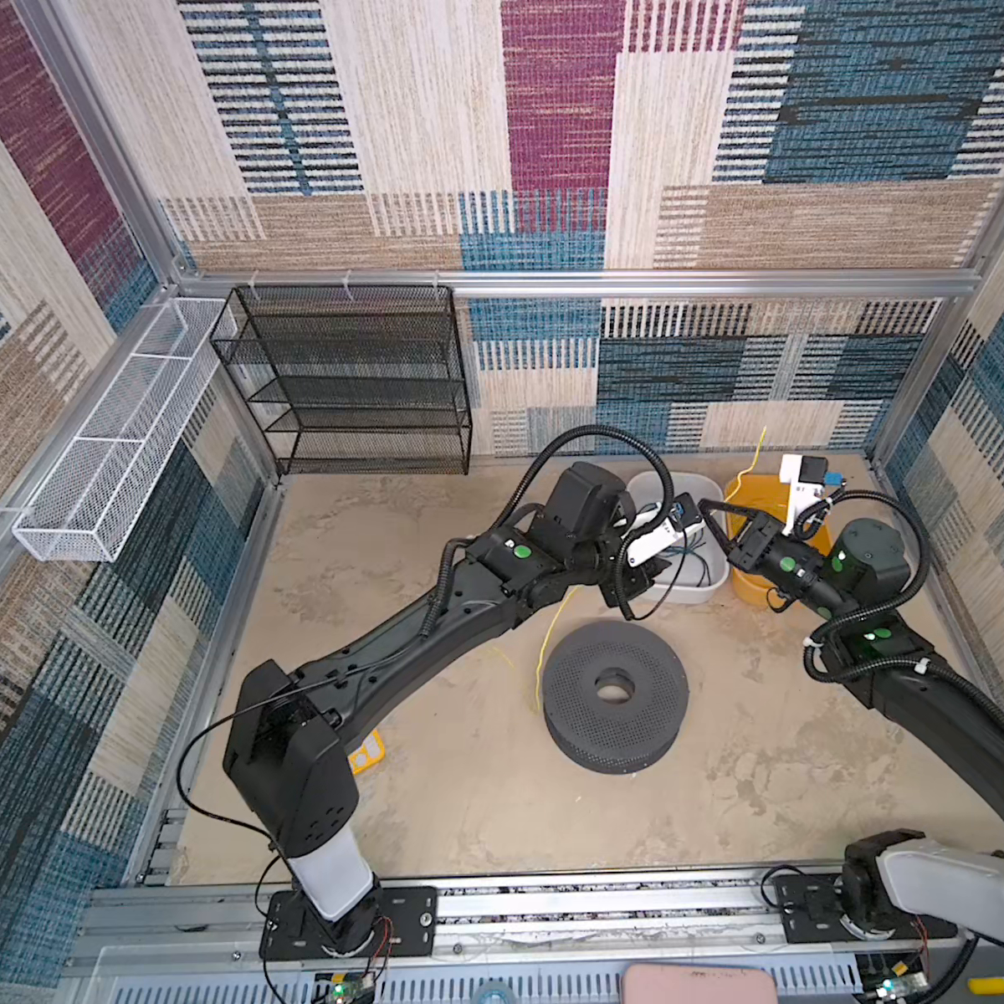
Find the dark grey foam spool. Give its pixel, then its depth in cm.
(591, 733), 82.4 cm
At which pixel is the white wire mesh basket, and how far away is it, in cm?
(85, 510), 70.9 cm
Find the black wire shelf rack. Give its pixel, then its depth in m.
(336, 380), 1.123 m
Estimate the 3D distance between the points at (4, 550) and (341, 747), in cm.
45.4
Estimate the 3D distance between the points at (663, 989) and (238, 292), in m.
1.063
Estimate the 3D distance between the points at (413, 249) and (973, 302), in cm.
87.4
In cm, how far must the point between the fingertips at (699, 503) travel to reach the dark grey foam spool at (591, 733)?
32.9
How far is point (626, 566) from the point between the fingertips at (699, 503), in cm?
14.1
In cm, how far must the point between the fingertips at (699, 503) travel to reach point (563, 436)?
22.5
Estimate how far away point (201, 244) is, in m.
0.927
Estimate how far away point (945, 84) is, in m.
0.800
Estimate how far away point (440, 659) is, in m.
0.518
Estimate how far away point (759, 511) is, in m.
0.706
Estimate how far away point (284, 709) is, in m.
0.470
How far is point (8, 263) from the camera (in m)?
0.672
